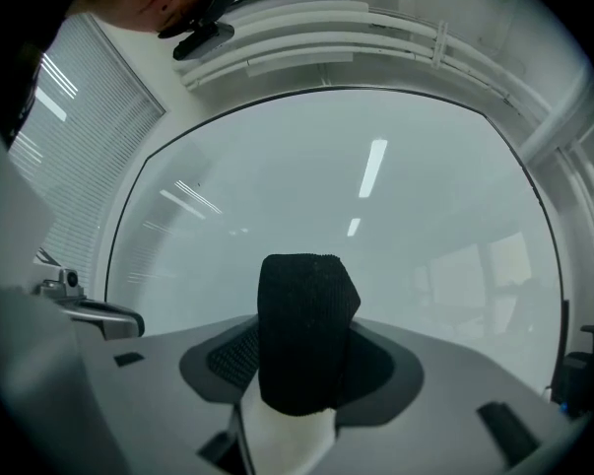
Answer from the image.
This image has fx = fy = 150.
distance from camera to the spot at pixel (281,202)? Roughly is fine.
7 in.
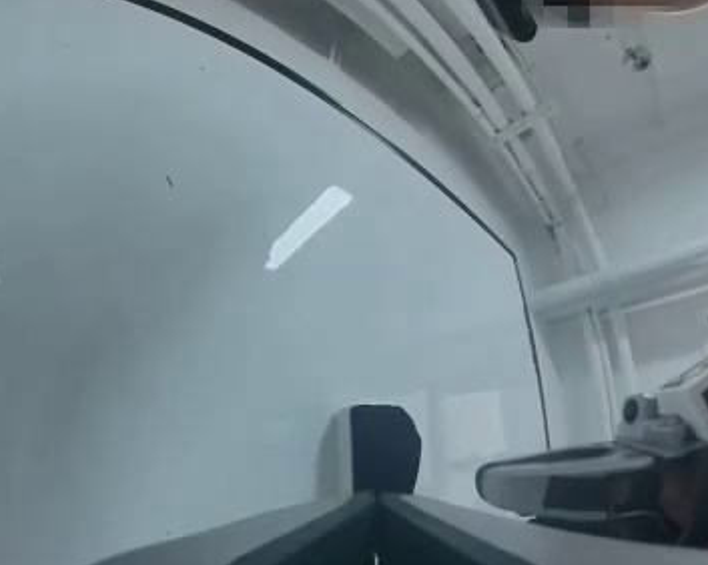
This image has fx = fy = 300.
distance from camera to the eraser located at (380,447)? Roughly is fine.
8 in.
